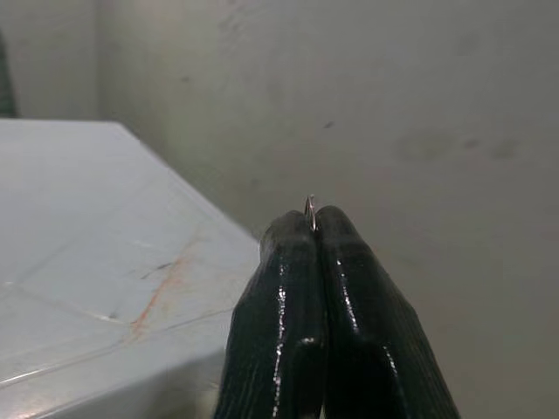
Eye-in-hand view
depth check: the spot at pixel (402,305) beyond the spot at pixel (86,362)? Answer yes or no.

no

Depth check: which is nearer the camera, the spot at pixel (178,322) or the spot at pixel (277,14)?

spot at pixel (178,322)

What's the spatial distance between the spot at pixel (178,322) and the spot at pixel (86,362), in m? Leave out the unit.

0.065

i need the depth for the spot at pixel (118,340)
Use m. Leave out the unit.

0.248

Find the distance between the spot at pixel (118,340) and the spot at pixel (402,305). Use m. Leave out the unit.

0.240

0.11 meters: is the spot at pixel (148,355) farther than that from the camera? Answer yes or no.

yes

